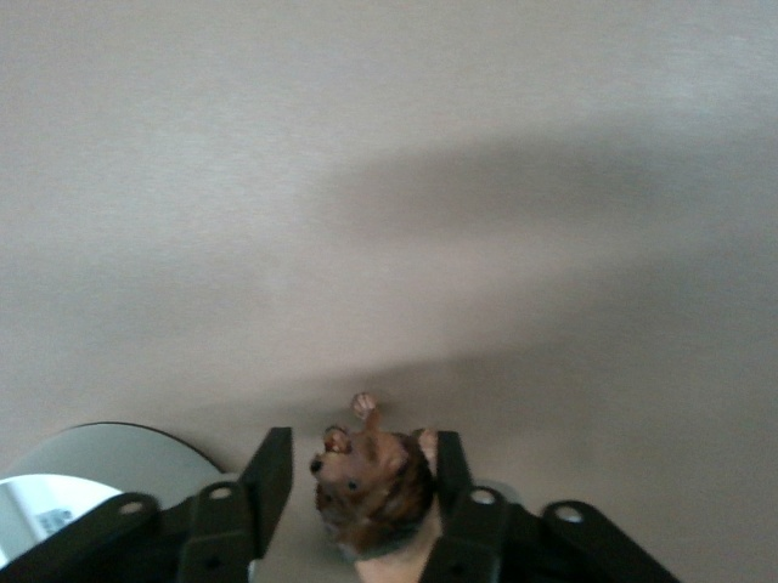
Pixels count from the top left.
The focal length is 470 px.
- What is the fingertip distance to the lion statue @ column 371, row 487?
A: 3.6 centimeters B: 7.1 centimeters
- A
